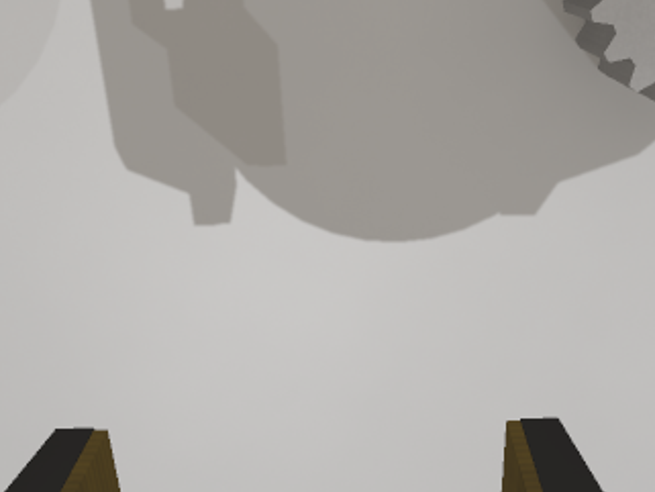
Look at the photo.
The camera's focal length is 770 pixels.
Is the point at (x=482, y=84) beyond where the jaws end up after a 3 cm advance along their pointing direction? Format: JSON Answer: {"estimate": true}
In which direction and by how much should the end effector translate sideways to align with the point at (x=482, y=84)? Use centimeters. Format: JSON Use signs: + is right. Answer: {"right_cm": 3.3}
